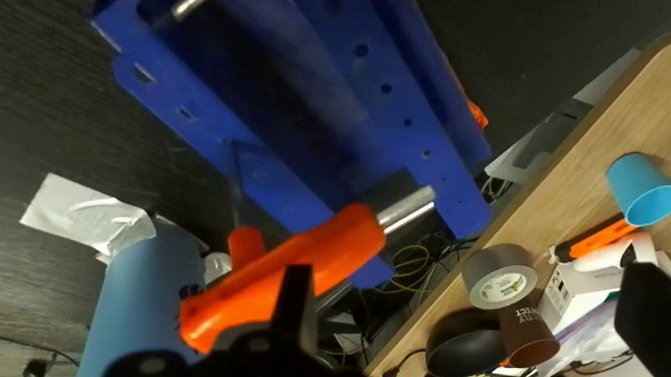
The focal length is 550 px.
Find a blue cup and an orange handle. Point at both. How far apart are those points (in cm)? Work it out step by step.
Blue cup: pixel (645, 192), depth ~ 74.0 cm
Orange handle: pixel (344, 241), depth ~ 17.6 cm
Offset in the image plane ~ 37.3 cm
Depth offset = 74.0 - 17.6 = 56.4 cm
Straight-line distance = sqrt(offset in the image plane**2 + depth offset**2) = sqrt(37.3**2 + 56.4**2) = 67.6 cm
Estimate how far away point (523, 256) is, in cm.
89.4
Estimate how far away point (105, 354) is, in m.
0.293
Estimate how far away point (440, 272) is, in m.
1.998
